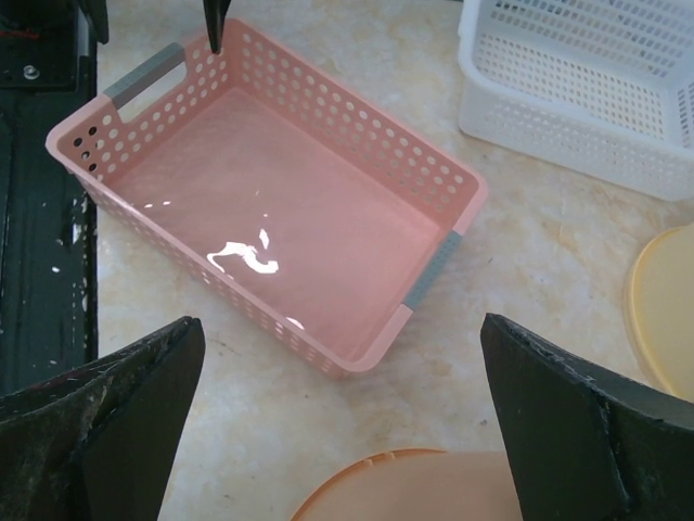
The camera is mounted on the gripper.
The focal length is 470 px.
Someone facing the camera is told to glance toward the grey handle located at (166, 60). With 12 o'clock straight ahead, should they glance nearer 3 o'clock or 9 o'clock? 3 o'clock
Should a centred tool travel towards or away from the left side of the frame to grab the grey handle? towards
